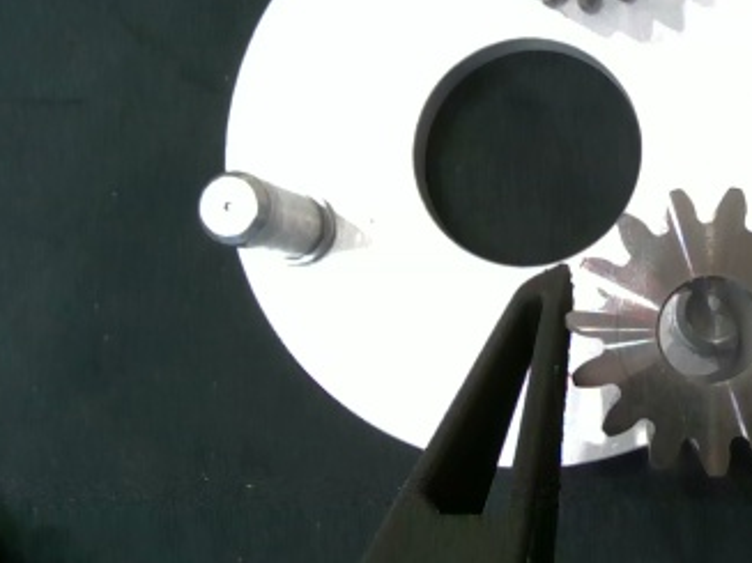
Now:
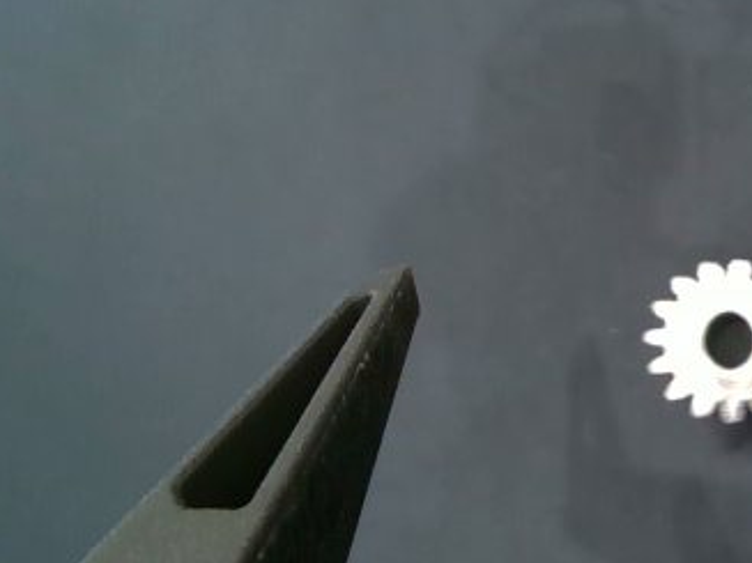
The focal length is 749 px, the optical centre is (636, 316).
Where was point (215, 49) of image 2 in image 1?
out of view
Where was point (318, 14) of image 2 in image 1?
out of view
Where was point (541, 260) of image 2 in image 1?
out of view
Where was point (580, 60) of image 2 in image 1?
out of view
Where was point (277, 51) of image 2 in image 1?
out of view
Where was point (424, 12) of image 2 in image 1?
out of view
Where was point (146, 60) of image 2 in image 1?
out of view
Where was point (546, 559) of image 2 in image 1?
out of view
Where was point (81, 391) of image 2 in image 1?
out of view
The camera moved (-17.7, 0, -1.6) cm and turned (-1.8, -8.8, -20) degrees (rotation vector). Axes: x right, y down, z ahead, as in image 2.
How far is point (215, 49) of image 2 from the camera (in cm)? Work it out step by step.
In image 1: out of view, so can't triangulate
Depth ≈ 25.5 cm
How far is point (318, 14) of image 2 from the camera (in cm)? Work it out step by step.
In image 1: out of view, so can't triangulate
Depth ≈ 24.8 cm
